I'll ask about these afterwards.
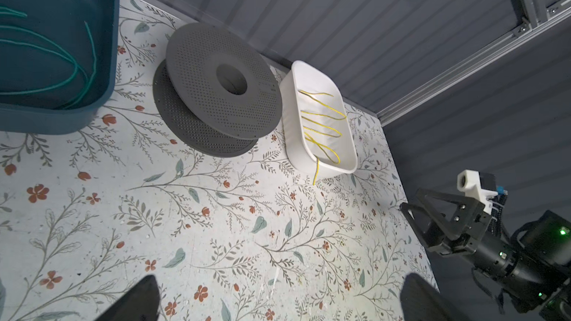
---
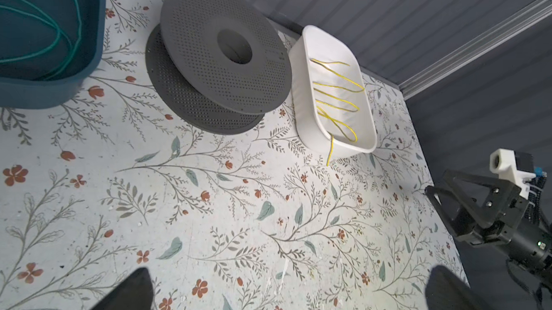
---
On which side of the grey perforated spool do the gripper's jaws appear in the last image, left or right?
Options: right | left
right
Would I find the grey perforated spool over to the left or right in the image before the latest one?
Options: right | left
left
